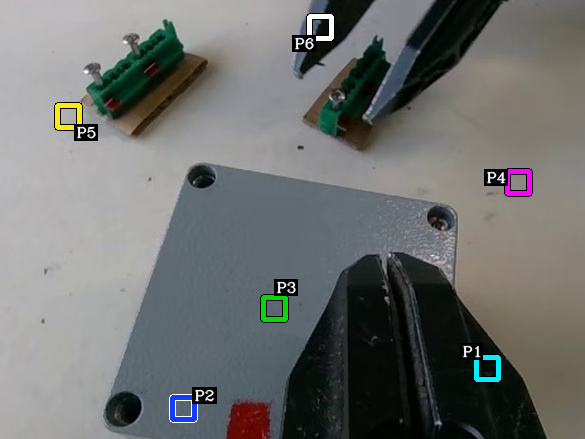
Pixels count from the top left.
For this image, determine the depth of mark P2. 0.106 metres
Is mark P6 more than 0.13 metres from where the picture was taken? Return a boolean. true
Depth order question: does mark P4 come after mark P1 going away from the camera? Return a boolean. true
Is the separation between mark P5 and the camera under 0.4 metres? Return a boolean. true
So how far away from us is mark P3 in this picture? 0.114 metres
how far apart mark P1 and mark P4 0.160 metres
